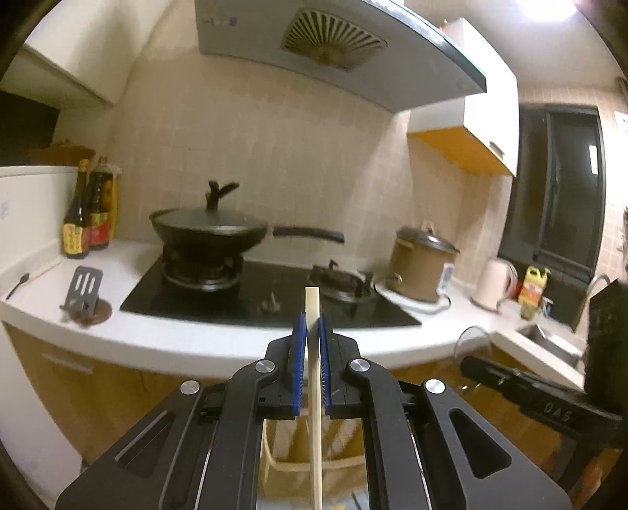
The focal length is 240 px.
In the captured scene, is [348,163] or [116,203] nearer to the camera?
[116,203]

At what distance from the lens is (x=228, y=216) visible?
533 mm

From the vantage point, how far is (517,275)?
1064mm

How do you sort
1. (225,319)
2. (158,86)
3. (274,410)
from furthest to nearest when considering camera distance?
(158,86) → (225,319) → (274,410)

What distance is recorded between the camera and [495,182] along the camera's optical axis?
40.40 inches

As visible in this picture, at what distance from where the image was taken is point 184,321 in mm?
380

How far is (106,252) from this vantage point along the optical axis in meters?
0.53

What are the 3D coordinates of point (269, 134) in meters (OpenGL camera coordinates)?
(-0.164, 0.461, -0.790)

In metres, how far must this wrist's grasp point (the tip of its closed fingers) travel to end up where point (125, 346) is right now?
0.34

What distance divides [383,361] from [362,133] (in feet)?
2.86

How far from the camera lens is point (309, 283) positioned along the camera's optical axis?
2.377ft

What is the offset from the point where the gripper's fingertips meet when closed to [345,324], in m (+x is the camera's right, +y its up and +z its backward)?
(0.072, -0.110, -0.400)

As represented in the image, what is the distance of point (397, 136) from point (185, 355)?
1128mm

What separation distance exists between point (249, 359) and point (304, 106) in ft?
2.86

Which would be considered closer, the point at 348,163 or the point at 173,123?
the point at 173,123

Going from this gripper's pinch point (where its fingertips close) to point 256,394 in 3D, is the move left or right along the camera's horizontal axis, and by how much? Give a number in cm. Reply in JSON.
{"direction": "left", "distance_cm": 1.8}

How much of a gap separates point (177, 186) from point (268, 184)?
0.34 metres

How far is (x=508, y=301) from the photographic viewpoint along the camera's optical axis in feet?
3.41

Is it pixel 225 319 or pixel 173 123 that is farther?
pixel 173 123

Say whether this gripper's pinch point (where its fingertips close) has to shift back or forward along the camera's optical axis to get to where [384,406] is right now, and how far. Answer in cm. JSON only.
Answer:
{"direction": "back", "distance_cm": 7.3}

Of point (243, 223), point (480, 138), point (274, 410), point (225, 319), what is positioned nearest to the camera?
point (274, 410)

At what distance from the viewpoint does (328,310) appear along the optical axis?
585mm

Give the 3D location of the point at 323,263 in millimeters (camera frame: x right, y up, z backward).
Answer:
(41, -12, -1022)

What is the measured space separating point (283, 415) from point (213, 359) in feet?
1.04

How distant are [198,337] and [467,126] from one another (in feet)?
3.45

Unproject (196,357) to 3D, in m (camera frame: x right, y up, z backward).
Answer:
(-0.179, -0.148, -0.316)

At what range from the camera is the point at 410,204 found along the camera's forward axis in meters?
1.09
